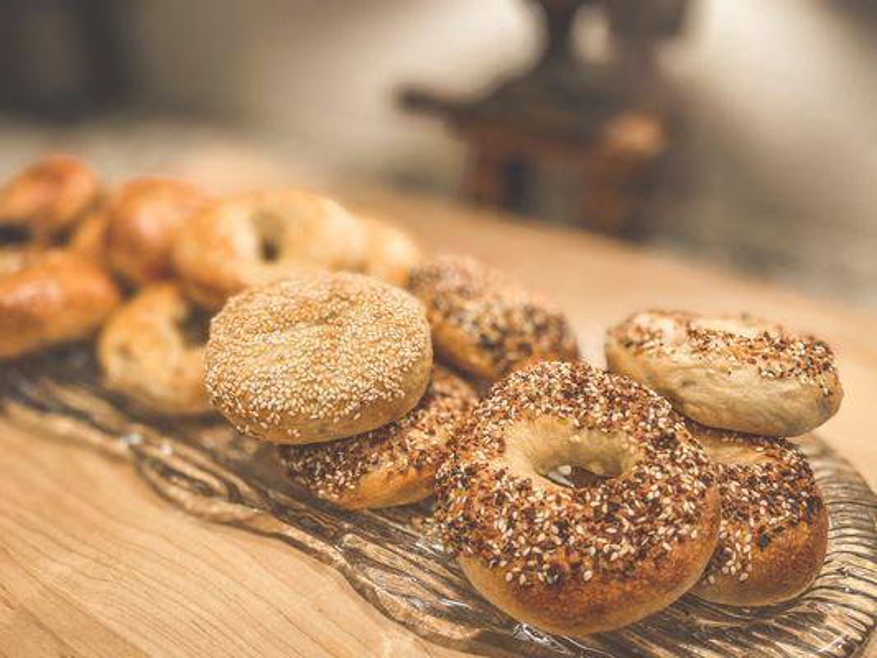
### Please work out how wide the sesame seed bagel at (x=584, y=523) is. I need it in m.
0.103

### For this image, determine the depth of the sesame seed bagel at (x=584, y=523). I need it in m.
0.435

